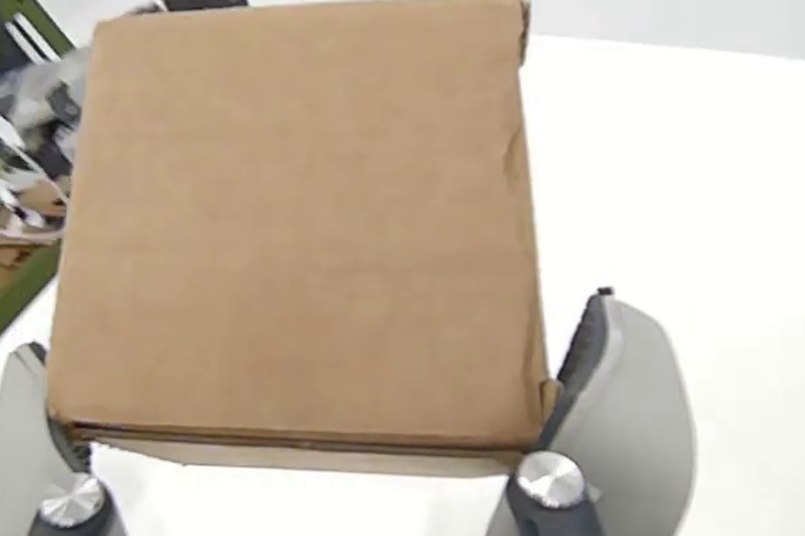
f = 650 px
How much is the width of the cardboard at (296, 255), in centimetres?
My estimate is 7.9 centimetres.
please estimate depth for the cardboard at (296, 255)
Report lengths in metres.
The depth is 0.108 metres.
